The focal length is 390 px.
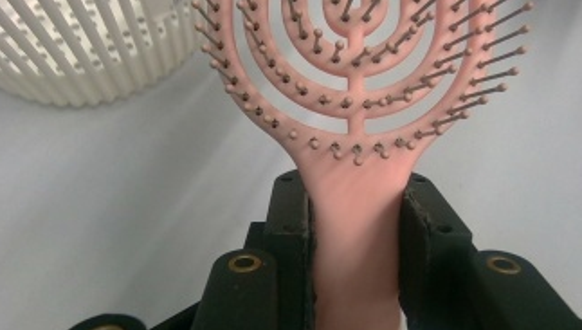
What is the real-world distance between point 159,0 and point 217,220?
99 millimetres

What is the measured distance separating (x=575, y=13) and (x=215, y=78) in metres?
0.261

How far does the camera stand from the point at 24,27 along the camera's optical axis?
15.0cm

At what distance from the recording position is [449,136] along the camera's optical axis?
0.221m

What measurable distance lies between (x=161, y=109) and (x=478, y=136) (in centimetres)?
17.9

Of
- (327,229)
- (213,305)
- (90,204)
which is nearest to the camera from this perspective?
(213,305)

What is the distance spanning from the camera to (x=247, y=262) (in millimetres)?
72

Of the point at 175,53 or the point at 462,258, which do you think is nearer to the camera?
the point at 462,258

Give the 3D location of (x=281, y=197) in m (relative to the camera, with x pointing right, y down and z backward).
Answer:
(-0.002, 0.007, -0.090)

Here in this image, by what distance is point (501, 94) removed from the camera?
237mm

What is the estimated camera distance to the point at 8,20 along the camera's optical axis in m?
0.144

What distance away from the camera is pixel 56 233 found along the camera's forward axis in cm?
18.1

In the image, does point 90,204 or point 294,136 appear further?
point 90,204

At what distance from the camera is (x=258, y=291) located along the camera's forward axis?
0.063 m

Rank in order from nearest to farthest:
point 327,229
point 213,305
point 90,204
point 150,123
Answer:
point 213,305, point 327,229, point 90,204, point 150,123

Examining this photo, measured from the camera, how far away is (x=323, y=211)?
0.269 feet

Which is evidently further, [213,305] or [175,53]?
[175,53]

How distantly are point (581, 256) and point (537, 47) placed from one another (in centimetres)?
14.2

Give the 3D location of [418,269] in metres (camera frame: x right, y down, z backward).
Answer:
(0.024, 0.020, -0.072)

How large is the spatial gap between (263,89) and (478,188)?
132 mm

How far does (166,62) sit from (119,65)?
2.5cm

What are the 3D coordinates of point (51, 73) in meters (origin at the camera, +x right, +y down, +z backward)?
(-0.103, -0.039, -0.174)

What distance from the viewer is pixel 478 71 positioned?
7.6cm
